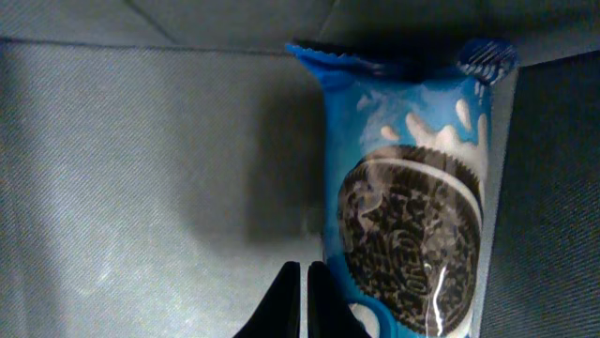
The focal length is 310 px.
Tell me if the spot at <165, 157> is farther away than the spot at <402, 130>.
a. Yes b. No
a
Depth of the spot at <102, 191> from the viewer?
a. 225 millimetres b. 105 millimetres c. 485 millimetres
b
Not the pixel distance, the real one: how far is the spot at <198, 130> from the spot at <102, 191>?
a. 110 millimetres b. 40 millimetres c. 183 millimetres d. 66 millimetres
b
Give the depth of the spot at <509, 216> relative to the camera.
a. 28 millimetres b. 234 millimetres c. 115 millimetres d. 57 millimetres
c
